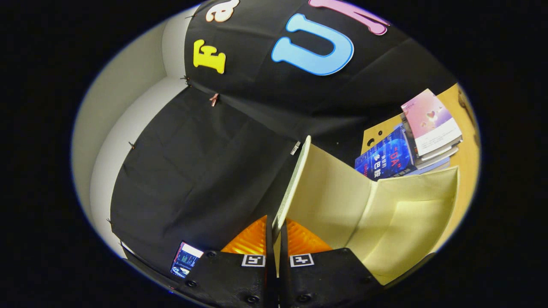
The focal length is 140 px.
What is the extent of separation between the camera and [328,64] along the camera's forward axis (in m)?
0.428

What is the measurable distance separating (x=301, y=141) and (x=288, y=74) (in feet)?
1.710

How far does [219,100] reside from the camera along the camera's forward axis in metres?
0.953

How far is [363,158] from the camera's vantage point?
524 mm

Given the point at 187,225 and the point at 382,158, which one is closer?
the point at 382,158

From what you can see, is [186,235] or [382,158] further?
[186,235]

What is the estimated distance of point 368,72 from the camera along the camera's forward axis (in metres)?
0.368

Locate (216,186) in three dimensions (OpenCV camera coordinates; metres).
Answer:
(-0.340, 0.172, 0.724)

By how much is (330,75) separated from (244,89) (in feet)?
1.844

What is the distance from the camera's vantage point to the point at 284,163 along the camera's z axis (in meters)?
0.882

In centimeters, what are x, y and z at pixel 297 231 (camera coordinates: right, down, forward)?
(1.7, 7.0, 10.3)

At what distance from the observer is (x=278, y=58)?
494 millimetres

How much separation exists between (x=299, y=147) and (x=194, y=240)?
3.155 ft

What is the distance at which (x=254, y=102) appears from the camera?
2.912ft

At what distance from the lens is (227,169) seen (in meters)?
0.773

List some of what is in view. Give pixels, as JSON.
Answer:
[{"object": "open box", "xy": [411, 214]}, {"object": "small lit screen", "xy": [186, 259]}, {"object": "wooden table", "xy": [465, 162]}]

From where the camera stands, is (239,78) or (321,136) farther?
(321,136)

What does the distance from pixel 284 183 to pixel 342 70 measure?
754mm
